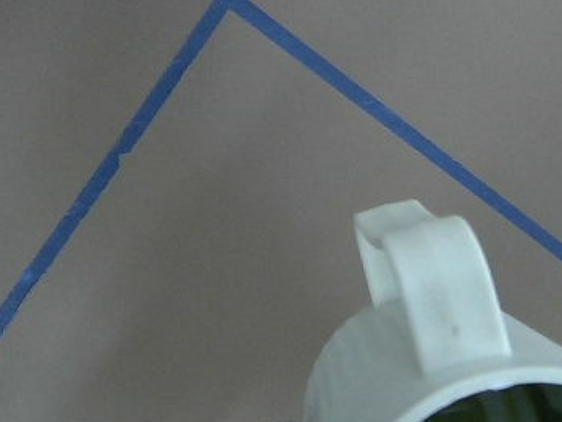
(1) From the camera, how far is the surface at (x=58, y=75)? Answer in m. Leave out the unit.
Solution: 0.37
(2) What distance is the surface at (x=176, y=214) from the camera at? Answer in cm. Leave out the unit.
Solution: 43
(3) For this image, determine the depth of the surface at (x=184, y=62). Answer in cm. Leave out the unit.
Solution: 40
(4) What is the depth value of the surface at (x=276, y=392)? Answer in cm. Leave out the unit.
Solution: 49
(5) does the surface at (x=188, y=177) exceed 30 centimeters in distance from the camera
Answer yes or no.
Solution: yes
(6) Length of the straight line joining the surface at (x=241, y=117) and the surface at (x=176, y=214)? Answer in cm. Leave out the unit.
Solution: 7
